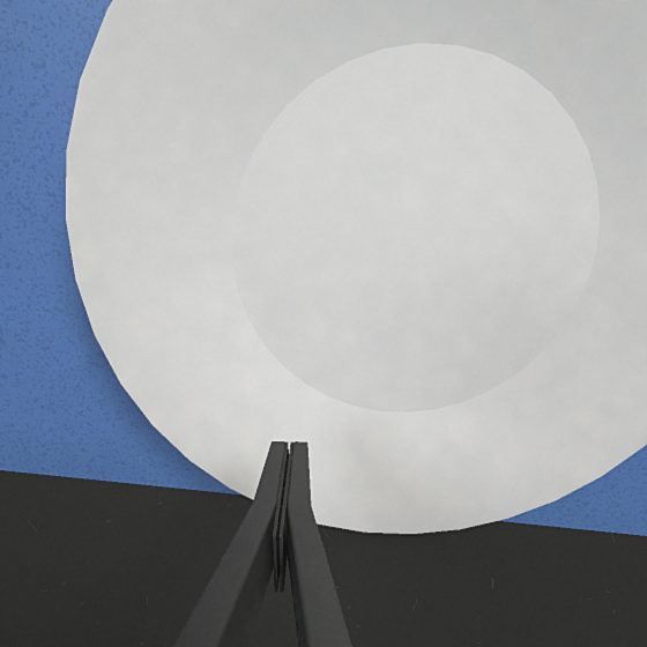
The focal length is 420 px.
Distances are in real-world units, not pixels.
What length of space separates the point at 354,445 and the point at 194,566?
131 millimetres

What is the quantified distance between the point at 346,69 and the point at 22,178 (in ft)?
0.450

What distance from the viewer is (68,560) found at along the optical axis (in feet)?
0.817

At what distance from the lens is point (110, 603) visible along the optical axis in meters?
0.261

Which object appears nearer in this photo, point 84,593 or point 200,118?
point 200,118

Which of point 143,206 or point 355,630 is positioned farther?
point 355,630

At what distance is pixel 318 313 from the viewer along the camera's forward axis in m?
0.190

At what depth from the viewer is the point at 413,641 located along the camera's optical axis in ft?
0.896

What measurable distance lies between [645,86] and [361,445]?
0.183m

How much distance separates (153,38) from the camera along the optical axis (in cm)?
14.0

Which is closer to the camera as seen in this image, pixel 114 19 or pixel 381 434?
pixel 114 19

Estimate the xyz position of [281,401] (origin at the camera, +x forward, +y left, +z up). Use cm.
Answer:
(20.1, 2.0, -3.7)

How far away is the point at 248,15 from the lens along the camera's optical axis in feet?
0.470

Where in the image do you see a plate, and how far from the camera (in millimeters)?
(373, 243), 179 millimeters

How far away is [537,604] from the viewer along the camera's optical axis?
0.261m

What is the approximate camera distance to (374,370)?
0.656 ft

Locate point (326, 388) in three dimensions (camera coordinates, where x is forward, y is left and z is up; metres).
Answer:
(0.204, -0.001, -0.031)

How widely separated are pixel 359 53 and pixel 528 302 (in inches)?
4.82
